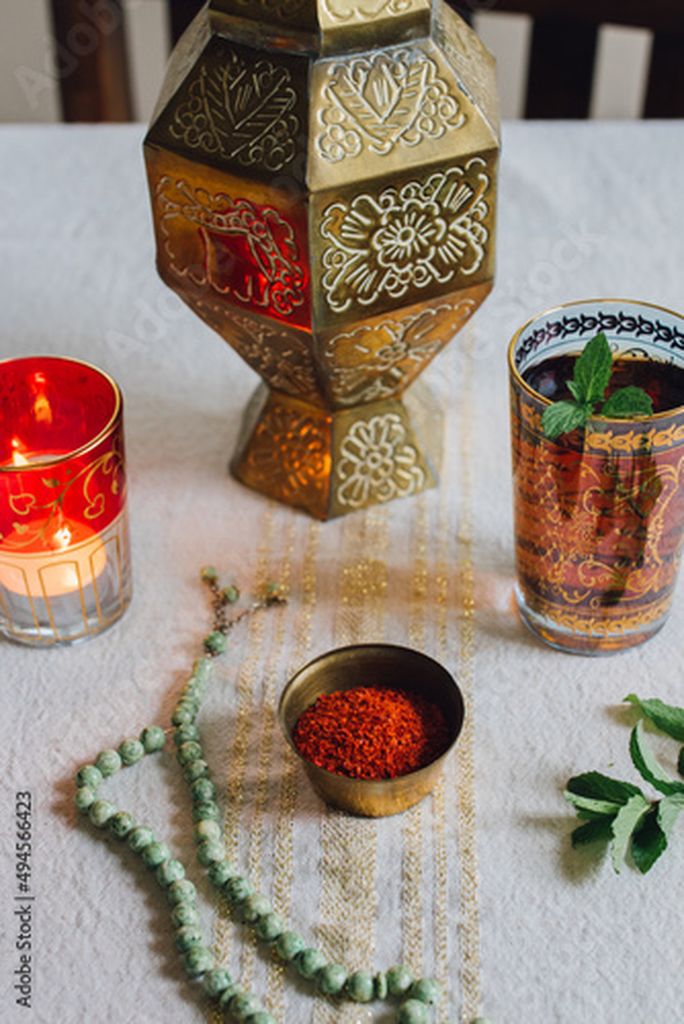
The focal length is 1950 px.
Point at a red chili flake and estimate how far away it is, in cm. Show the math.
Location: (371, 732)
Endpoints: (293, 734), (447, 732)
Apparent size = sqrt((447 - 293)^2 + (734 - 732)^2) = 154 px
Actual size: about 5.2 cm
Distance = focal length * actual size / apparent size = 1950 * 5.2 / 154 = 65.8 cm
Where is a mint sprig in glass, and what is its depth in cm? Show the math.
Location: (594, 394)
Endpoints: (543, 429), (633, 386)
Apparent size = sqrt((633 - 543)^2 + (429 - 386)^2) = 100 px
Actual size: about 3.4 cm
Distance = focal length * actual size / apparent size = 1950 * 3.4 / 100 = 66.3 cm
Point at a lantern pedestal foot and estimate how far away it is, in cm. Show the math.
Location: (338, 451)
Endpoints: (236, 455), (439, 447)
Apparent size = sqrt((439 - 236)^2 + (455 - 447)^2) = 203 px
Actual size: about 8.2 cm
Distance = focal length * actual size / apparent size = 1950 * 8.2 / 203 = 78.8 cm
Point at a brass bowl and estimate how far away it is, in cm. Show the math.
Location: (369, 674)
Endpoints: (367, 644), (379, 816)
Apparent size = sqrt((379 - 367)^2 + (816 - 644)^2) = 172 px
Actual size: about 6.0 cm
Distance = focal length * actual size / apparent size = 1950 * 6.0 / 172 = 68.0 cm
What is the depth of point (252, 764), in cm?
67.4
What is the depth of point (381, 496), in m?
0.789
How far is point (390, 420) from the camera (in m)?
0.785
